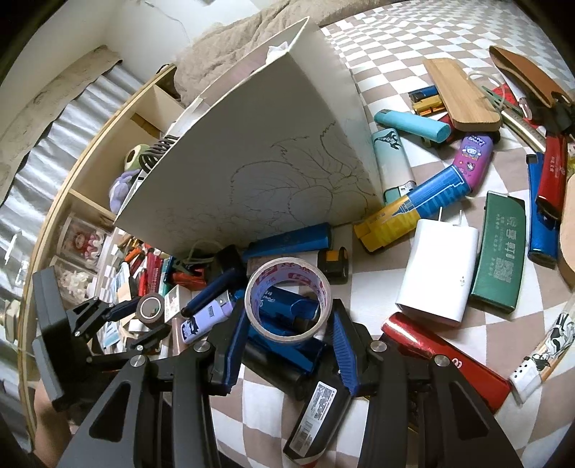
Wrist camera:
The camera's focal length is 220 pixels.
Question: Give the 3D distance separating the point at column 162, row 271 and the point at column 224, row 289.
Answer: 16 centimetres.

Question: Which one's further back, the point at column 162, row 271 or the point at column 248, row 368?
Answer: The point at column 162, row 271.

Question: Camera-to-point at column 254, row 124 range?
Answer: 9 centimetres.

